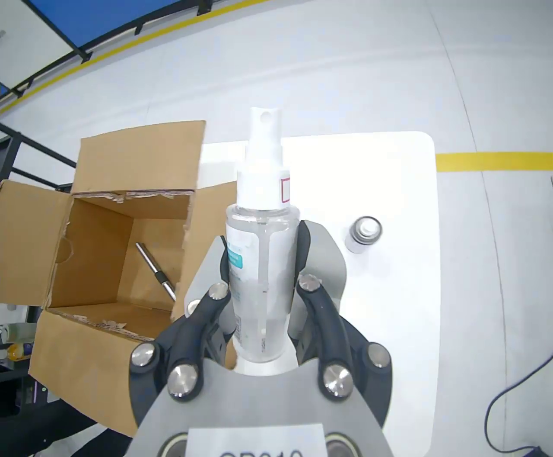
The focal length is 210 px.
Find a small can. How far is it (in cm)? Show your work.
Position in the image: (363, 235)
Edges: (352, 224), (372, 244)
Apparent size = sqrt((372 - 352)**2 + (244 - 224)**2) = 28 px
Real size ~ 4.1 cm
Distance from the camera = focal length * real size / apparent size = 210 * 4.1 / 28 = 30.7 cm
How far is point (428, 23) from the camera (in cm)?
114.7
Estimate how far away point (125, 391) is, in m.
0.27
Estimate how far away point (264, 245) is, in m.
0.10
